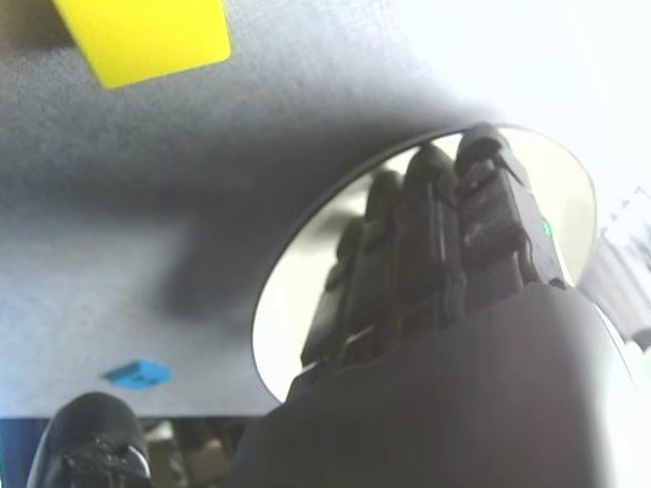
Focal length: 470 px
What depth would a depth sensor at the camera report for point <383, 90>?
16.5 cm
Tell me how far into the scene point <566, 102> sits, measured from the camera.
21.9 cm
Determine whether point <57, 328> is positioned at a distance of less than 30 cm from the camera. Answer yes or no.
Yes
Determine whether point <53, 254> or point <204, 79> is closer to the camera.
Point <204, 79>
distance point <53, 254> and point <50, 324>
6.5 cm
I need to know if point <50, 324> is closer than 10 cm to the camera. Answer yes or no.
No
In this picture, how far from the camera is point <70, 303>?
21.0 cm
